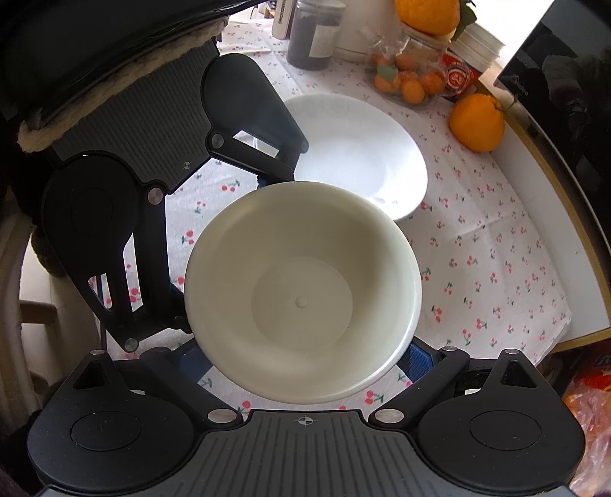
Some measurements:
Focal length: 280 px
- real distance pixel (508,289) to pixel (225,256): 338 mm.
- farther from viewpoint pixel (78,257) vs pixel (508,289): Pixel (508,289).
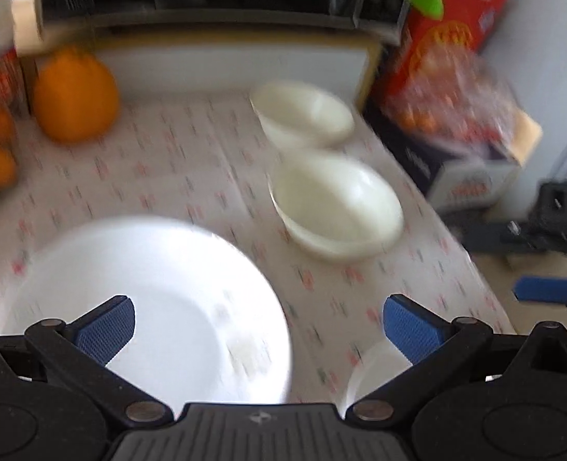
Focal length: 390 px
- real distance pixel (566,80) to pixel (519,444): 796 mm.
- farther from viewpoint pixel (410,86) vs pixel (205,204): Pixel (410,86).
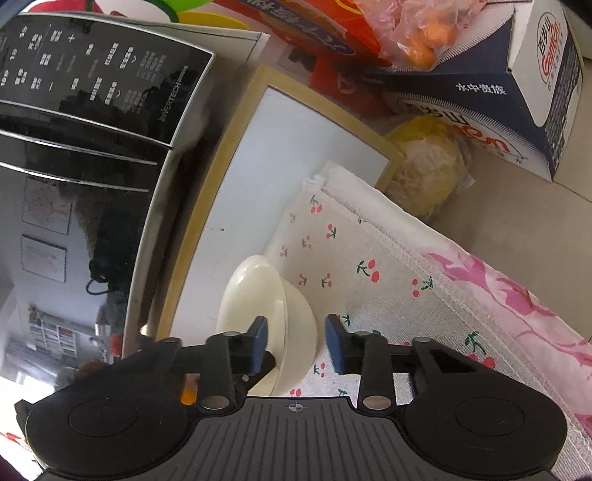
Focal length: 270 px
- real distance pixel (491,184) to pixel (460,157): 74 mm.
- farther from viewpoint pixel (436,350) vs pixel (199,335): Pixel (199,335).
